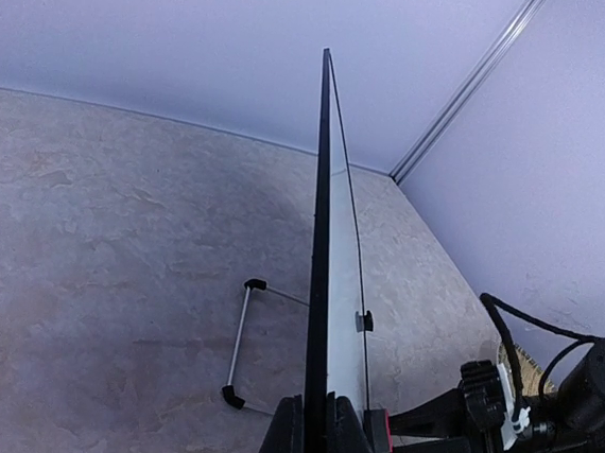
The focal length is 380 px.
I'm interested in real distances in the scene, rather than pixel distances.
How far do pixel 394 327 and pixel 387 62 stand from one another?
542 mm

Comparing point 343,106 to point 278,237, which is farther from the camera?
point 343,106

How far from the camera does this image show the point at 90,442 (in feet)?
0.73

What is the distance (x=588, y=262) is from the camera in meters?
0.62

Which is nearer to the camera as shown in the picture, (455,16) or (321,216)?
(321,216)

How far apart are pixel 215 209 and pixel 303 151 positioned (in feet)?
1.30

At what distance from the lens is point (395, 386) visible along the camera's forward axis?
0.44 metres

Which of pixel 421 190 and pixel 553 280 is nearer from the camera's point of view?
pixel 553 280

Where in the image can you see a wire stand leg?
(238, 345)

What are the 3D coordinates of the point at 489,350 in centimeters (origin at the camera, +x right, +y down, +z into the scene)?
(35.1, 23.4, 61.9)

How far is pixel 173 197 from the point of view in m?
0.47

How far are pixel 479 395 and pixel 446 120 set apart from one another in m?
0.87

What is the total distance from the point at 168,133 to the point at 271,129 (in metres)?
0.25

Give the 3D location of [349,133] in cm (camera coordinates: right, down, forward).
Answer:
(10.9, -21.7, 84.9)

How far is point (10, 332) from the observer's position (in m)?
0.24

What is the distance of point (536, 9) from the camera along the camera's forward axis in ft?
2.34

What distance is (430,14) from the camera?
0.67 meters

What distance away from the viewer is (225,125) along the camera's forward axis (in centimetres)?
70.4
